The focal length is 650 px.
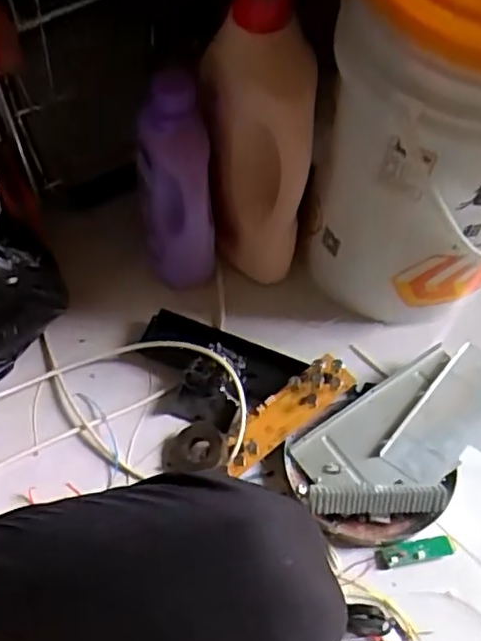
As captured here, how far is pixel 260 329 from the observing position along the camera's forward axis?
937 millimetres

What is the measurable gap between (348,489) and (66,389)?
374 mm

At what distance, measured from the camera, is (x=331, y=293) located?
91.2 cm

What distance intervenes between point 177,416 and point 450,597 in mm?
381

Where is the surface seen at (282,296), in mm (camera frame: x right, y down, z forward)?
(55, -28, 951)

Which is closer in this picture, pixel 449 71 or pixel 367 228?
pixel 449 71

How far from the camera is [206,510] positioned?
0.331 m

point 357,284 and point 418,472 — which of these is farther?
point 357,284

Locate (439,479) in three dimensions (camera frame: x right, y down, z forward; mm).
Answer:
(231, 189, 771)

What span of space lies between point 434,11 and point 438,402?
42.1cm

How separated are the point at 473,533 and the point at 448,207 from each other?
1.232 ft

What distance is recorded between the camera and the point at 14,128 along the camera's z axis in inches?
33.39

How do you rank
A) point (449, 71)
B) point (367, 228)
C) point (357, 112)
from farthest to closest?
point (367, 228)
point (357, 112)
point (449, 71)

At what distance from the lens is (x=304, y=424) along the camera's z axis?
31.45 inches

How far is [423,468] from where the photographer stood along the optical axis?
30.60 inches

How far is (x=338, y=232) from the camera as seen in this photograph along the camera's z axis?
2.815 ft

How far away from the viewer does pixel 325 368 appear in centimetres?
81.3

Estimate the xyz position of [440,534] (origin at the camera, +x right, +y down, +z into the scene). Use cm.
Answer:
(23.2, 25.2, 75.7)

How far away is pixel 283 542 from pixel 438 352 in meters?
0.580

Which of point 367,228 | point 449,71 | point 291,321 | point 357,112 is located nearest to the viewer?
point 449,71

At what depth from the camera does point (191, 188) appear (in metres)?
0.786

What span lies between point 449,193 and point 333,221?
17.4 cm

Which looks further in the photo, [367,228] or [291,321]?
[291,321]
